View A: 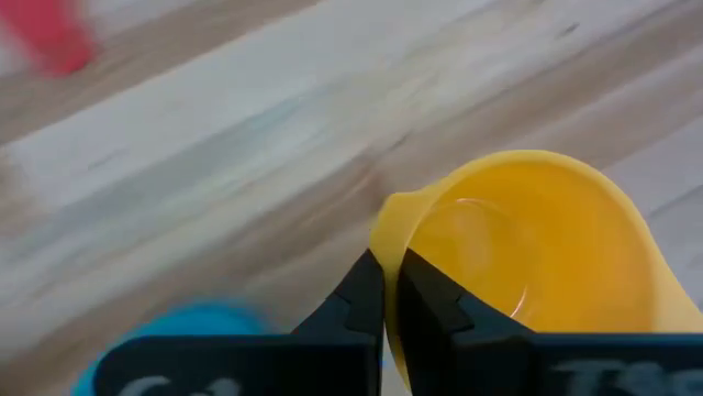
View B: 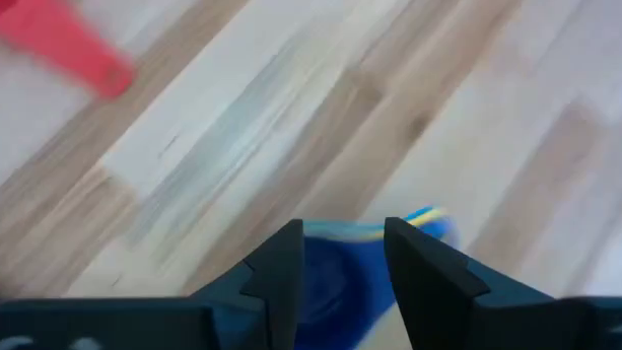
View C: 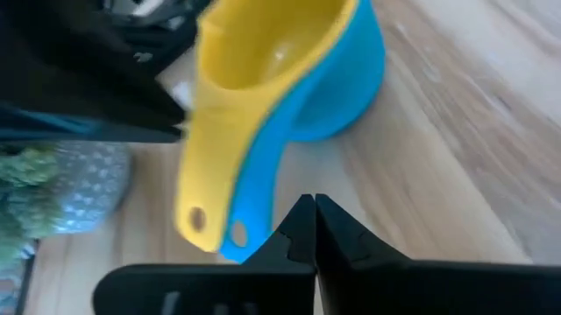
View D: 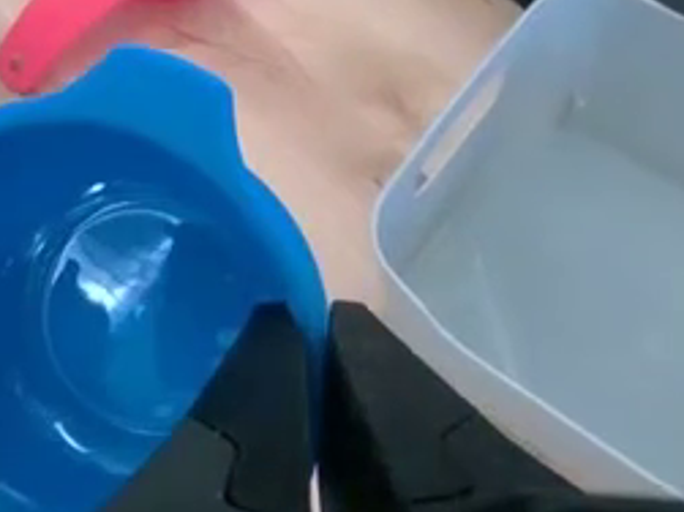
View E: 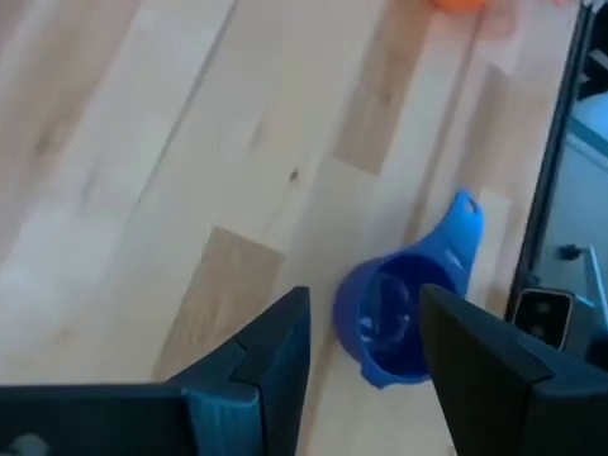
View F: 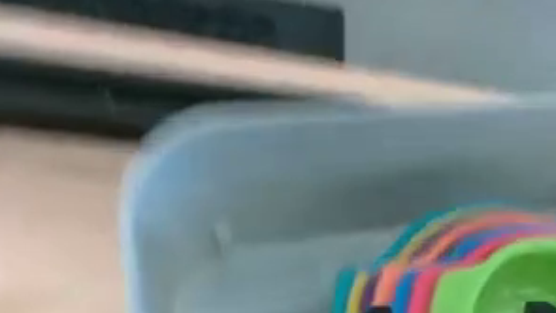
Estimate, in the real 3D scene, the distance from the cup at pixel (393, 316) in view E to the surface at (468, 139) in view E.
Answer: 0.154 m
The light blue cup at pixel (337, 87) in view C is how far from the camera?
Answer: 0.122 m
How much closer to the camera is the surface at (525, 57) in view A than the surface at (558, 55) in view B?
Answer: 0.062 m
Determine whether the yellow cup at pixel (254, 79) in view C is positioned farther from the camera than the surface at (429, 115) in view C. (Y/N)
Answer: Y
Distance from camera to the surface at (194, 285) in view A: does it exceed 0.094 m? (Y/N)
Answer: Y
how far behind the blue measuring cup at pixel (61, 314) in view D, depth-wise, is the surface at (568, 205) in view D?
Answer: 0.250 m
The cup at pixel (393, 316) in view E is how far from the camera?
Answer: 0.266 m
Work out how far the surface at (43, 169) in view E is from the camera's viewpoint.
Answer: 0.219 m
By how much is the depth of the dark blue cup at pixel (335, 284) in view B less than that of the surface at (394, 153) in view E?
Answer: 0.043 m
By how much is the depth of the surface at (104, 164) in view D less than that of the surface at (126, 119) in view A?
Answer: 0.085 m
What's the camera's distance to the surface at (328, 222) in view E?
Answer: 0.270 m
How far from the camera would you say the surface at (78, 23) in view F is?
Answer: 0.239 m
